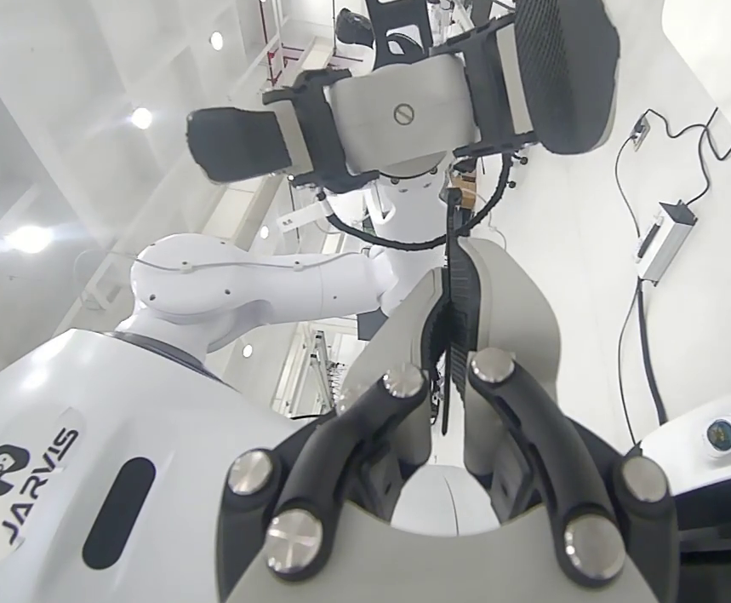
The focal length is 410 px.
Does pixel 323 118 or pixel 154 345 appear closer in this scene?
pixel 323 118

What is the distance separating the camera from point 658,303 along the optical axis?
1.23m

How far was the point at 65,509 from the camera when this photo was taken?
11.04 inches

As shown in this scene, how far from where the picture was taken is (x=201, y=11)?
4.14 metres

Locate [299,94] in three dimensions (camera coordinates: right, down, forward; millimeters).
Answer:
(-25, -80, 154)

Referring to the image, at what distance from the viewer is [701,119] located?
1.10 meters

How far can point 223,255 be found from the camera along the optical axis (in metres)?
0.49

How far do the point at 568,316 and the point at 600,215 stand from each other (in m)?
0.50

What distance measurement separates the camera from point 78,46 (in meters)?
3.17

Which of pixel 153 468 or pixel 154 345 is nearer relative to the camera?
pixel 153 468

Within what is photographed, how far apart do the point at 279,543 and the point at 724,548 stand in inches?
33.27

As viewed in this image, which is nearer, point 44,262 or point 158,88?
point 44,262

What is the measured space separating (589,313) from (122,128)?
13.263 feet

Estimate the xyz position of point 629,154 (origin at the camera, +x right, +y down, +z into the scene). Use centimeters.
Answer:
(111.7, -62.0, 151.4)

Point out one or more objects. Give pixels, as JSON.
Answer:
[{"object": "thin black zip tie", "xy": [450, 218]}]

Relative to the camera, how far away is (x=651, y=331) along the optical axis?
1.24m

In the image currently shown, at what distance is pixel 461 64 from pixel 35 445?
350 mm

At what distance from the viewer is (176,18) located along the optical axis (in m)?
3.90
